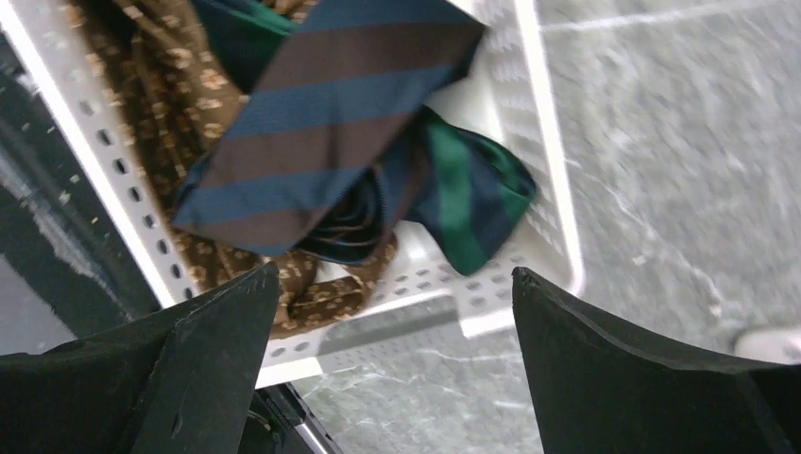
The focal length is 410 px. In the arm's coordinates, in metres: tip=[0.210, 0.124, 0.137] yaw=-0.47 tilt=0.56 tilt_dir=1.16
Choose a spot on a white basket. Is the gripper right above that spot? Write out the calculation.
White basket: pixel (434, 306)
Spot straight below the gripper: (403, 214)
Error right in the picture ≈ 0.018 m
Error up in the picture ≈ -0.051 m
Picture right, in the arm's axes = (cos(yaw), sin(yaw)) = (cos(-0.47), sin(-0.47)) = (0.892, -0.453)
Picture up, in the arm's axes = (-sin(yaw), cos(yaw)) = (0.453, 0.892)
Move = error right × picture right + error up × picture up = 0.018 × (0.892, -0.453) + (-0.051) × (0.453, 0.892) = (-0.007, -0.054) m
Goal = tip + move = (0.210, 0.124) + (-0.007, -0.054) = (0.203, 0.070) m
Length of the move = √((-0.007)² + (-0.054)²) = 0.054 m
Lined up (within 0.02 m)? 0.054 ≥ 0.02, so no
